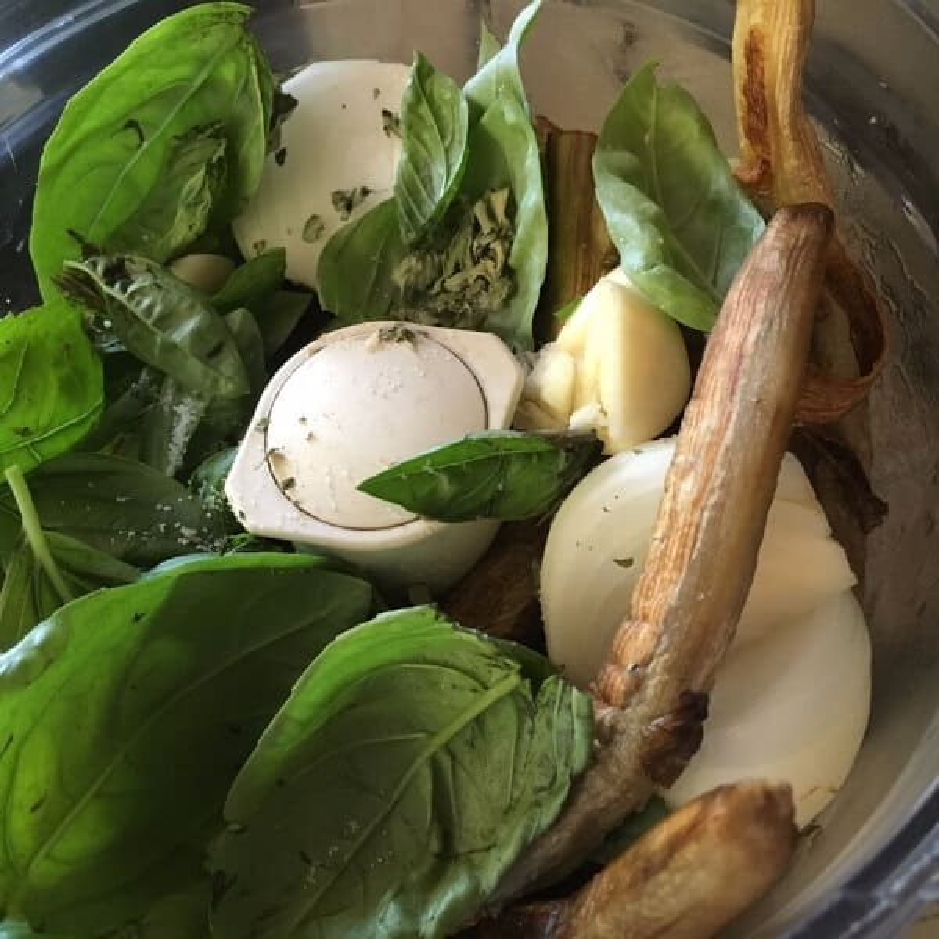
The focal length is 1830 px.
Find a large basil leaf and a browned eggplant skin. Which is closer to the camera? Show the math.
Large basil leaf: pixel (672, 199), depth ≈ 33.7 cm
Browned eggplant skin: pixel (698, 542), depth ≈ 27.2 cm
Compare the depths: 27.2 < 33.7
Answer: browned eggplant skin
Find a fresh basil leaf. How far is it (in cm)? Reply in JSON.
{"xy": [396, 786], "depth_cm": 28.9}
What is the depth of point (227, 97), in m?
0.356
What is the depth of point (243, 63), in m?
0.354
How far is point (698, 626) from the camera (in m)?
0.271
